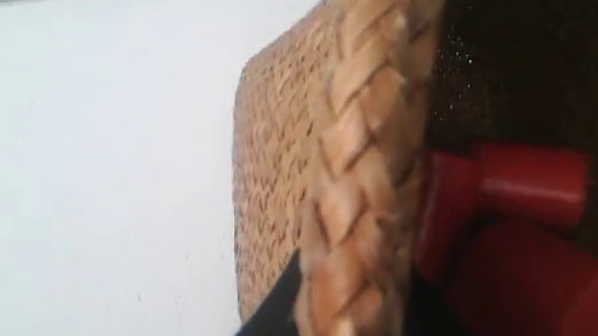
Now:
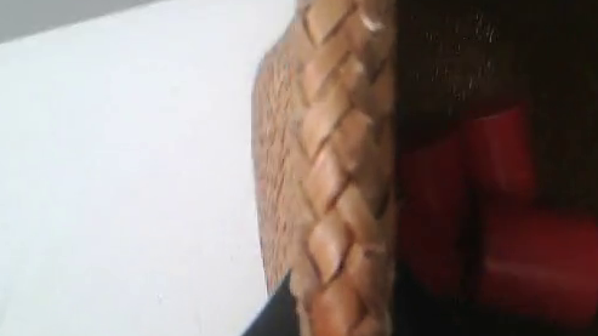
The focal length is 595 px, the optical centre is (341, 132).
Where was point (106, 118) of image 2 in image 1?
[87, 102]
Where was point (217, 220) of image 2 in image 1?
[200, 226]
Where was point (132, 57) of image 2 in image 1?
[122, 40]
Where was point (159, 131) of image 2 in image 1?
[144, 122]
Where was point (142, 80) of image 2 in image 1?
[130, 65]
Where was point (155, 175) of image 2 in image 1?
[137, 170]
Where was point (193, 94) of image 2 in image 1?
[184, 86]
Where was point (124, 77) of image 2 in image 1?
[111, 59]
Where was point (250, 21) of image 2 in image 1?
[250, 16]
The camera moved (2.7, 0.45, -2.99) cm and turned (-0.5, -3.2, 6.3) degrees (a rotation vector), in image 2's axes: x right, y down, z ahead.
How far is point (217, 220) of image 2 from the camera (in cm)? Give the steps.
Same point in image 1: (200, 226)
Lens distortion: small
With the camera's turn undone = (200, 226) rotated by (0.5, 3.2, -6.3) degrees = (245, 233)
Parallax in x = 245 - 217 = 28 px
Pixels from centre = 245 - 341 = -96 px
Depth = (focal length × move right - pixels from centre × move ahead) / parallax = (595 × 2.7 - (-96) × (-2.99)) / 28 = (1606.5 - 287.04) / 28 = 1319.46 / 28 = 47.1 cm
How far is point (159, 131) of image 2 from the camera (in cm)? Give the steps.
Same point in image 1: (144, 122)
Lens distortion: small
With the camera's turn undone = (144, 122) rotated by (0.5, 3.2, -6.3) degrees = (180, 137)
Parallax in x = 180 - 159 = 21 px
Pixels from centre = 180 - 341 = -161 px
Depth = (focal length × move right - pixels from centre × move ahead) / parallax = (595 × 2.7 - (-161) × (-2.99)) / 21 = (1606.5 - 481.39) / 21 = 1125.11 / 21 = 53.6 cm
